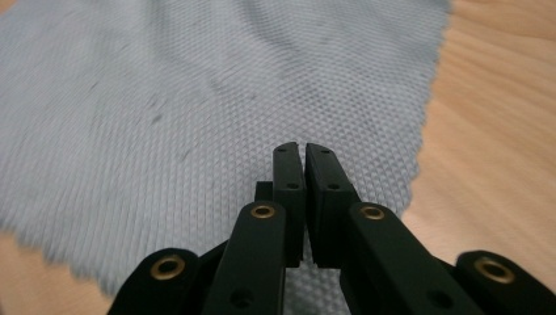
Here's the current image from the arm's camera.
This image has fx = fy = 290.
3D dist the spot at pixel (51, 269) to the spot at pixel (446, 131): 16.8 centimeters
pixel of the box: not in frame
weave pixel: (197, 118)
